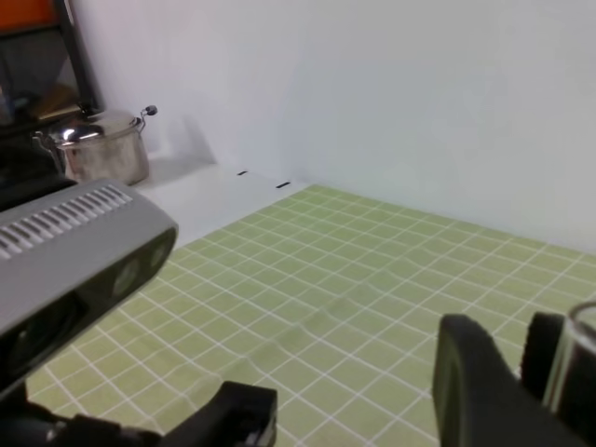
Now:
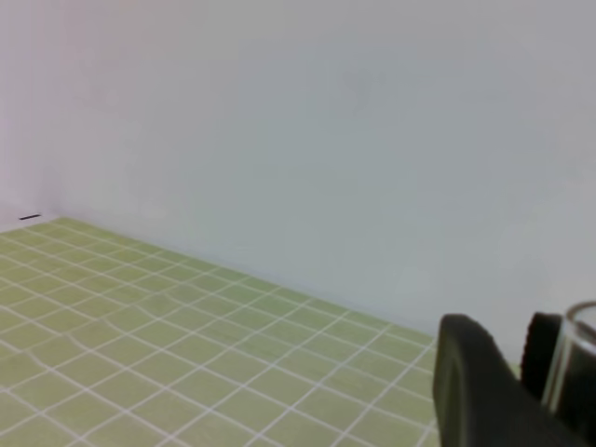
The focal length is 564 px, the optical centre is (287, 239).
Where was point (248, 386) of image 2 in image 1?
[514, 318]
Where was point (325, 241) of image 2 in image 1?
[558, 197]
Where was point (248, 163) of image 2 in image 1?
[482, 135]
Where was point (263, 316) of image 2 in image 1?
[508, 262]
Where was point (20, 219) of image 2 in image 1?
[277, 187]
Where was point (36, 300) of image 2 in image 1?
[329, 257]
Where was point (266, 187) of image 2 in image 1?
[500, 154]
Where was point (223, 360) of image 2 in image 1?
[487, 299]
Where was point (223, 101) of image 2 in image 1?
[458, 86]
